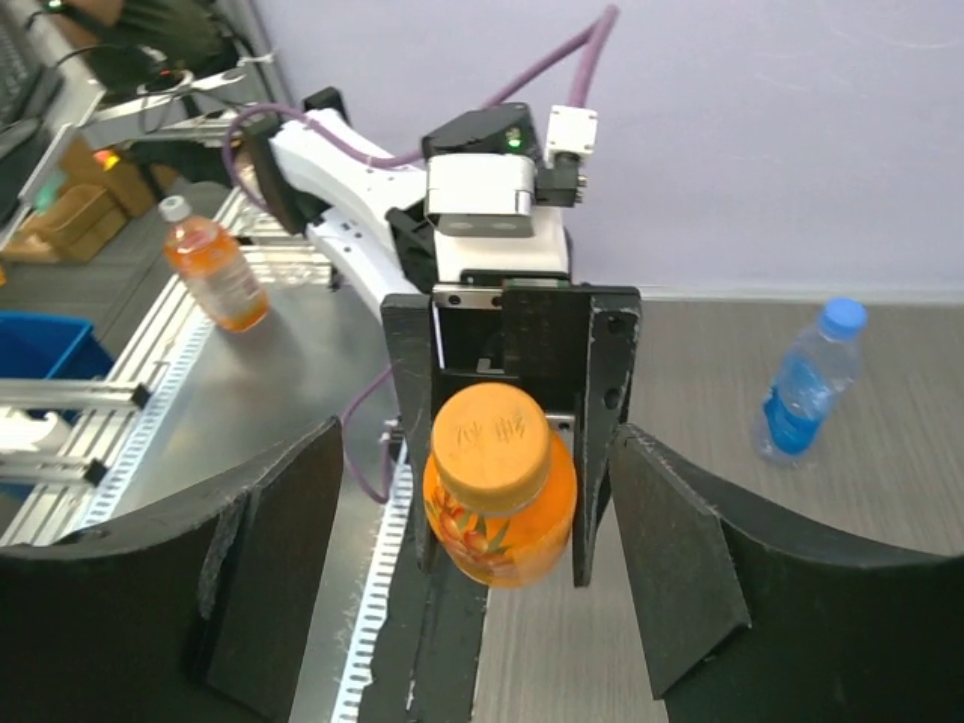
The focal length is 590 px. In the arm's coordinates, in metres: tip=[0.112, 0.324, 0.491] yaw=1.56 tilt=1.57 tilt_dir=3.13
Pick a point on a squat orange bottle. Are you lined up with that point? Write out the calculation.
Squat orange bottle: at (500, 473)
Where the gripper would land if it went straight down: (489, 512)
Error right in the picture ~ 0.005 m
Error up in the picture ~ 0.009 m
Picture right, in the arm's axes = (cos(yaw), sin(yaw)) = (cos(1.56), sin(1.56)) = (0.011, 1.000)
Picture up, in the arm's axes = (-sin(yaw), cos(yaw)) = (-1.000, 0.011)
Move = error right * picture right + error up * picture up = 0.005 * (0.011, 1.000) + 0.009 * (-1.000, 0.011) = (-0.009, 0.005) m
New position = tip + move = (0.112, 0.324) + (-0.009, 0.005) = (0.103, 0.329) m
Distance to move = sqrt((-0.009)**2 + 0.005**2) = 0.010 m
Lined up (within 0.02 m)? 0.010 < 0.02, so yes
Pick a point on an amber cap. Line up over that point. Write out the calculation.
Amber cap: at (490, 430)
Where the gripper would land if it went straight down: (489, 512)
Error right in the picture ~ 0.002 m
Error up in the picture ~ 0.022 m
Picture right, in the arm's axes = (cos(yaw), sin(yaw)) = (cos(1.56), sin(1.56)) = (0.011, 1.000)
Picture up, in the arm's axes = (-sin(yaw), cos(yaw)) = (-1.000, 0.011)
Move = error right * picture right + error up * picture up = 0.002 * (0.011, 1.000) + 0.022 * (-1.000, 0.011) = (-0.022, 0.002) m
New position = tip + move = (0.112, 0.324) + (-0.022, 0.002) = (0.090, 0.326) m
Distance to move = sqrt((-0.022)**2 + 0.002**2) = 0.022 m
Lined up before moving (within 0.02 m)? 0.022 >= 0.02, so no
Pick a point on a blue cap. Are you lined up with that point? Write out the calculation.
Blue cap: at (841, 323)
Where the gripper would land if it went straight down: (489, 512)
Error right in the picture ~ 0.274 m
Error up in the picture ~ 0.251 m
Picture right, in the arm's axes = (cos(yaw), sin(yaw)) = (cos(1.56), sin(1.56)) = (0.011, 1.000)
Picture up, in the arm's axes = (-sin(yaw), cos(yaw)) = (-1.000, 0.011)
Move = error right * picture right + error up * picture up = 0.274 * (0.011, 1.000) + 0.251 * (-1.000, 0.011) = (-0.248, 0.277) m
New position = tip + move = (0.112, 0.324) + (-0.248, 0.277) = (-0.136, 0.601) m
Distance to move = sqrt((-0.248)**2 + 0.277**2) = 0.372 m
Lined up (within 0.02 m)? 0.372 >= 0.02, so no
